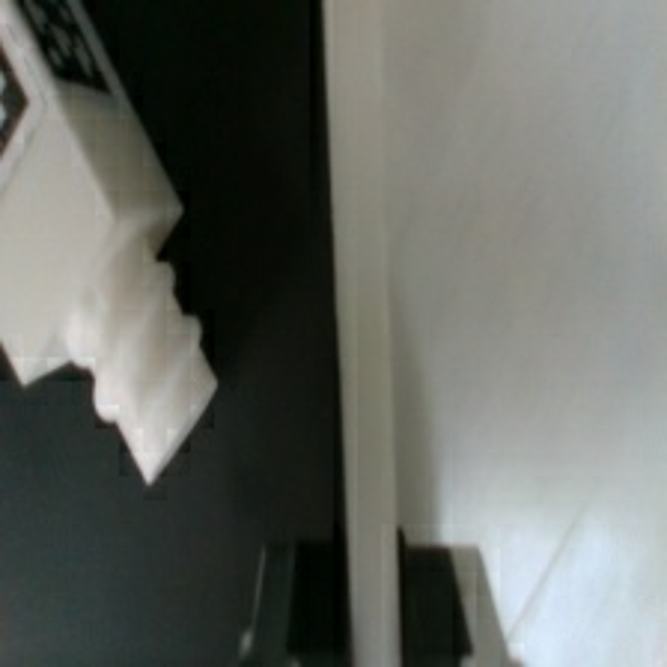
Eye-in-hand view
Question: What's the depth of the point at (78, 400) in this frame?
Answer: The distance from the camera to the point at (78, 400) is 13.0cm.

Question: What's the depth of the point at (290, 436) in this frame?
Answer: The distance from the camera to the point at (290, 436) is 12.3cm.

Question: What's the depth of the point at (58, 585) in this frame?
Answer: The distance from the camera to the point at (58, 585) is 13.5cm.

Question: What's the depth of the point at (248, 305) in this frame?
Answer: The distance from the camera to the point at (248, 305) is 12.2cm.

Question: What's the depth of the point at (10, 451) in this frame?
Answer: The distance from the camera to the point at (10, 451) is 13.4cm.

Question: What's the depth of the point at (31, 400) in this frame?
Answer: The distance from the camera to the point at (31, 400) is 13.2cm.

